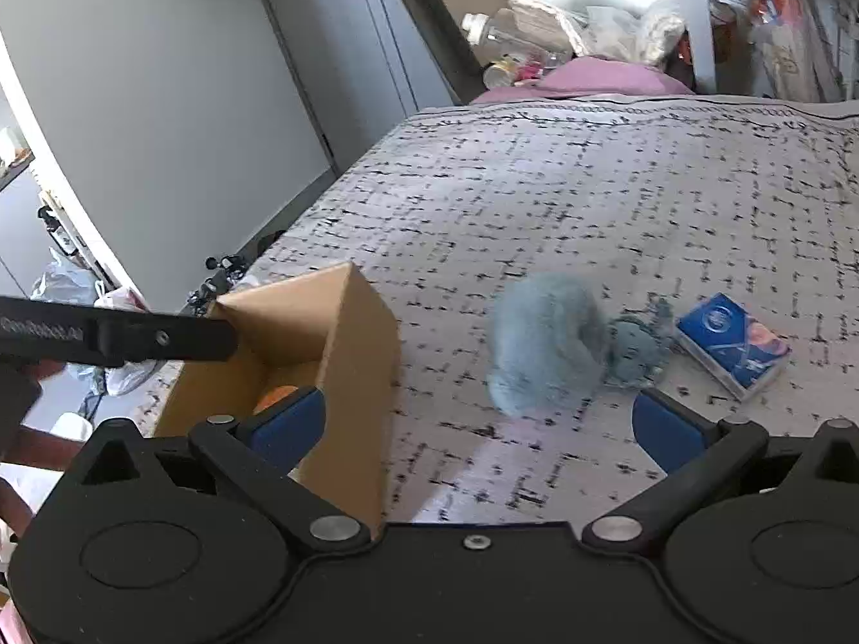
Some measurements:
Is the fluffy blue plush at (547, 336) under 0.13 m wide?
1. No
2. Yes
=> 2.
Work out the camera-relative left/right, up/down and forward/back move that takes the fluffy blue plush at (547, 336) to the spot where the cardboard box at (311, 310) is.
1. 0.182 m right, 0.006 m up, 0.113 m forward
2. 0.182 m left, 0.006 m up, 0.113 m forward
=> 2.
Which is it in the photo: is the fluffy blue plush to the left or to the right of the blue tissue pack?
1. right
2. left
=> 2.
